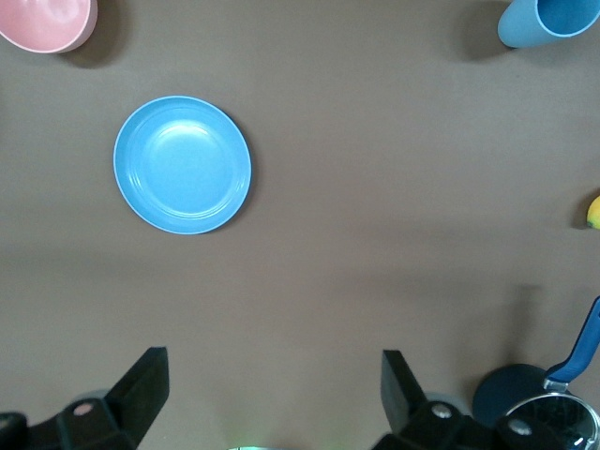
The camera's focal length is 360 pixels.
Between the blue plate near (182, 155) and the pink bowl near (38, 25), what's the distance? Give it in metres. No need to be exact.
It comes to 0.25 metres.
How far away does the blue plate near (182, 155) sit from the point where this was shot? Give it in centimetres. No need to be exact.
Roughly 53 centimetres from the viewpoint.
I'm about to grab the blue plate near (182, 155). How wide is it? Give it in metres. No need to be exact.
I'd say 0.20 metres.
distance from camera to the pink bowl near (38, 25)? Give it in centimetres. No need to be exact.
Maybe 48 centimetres.
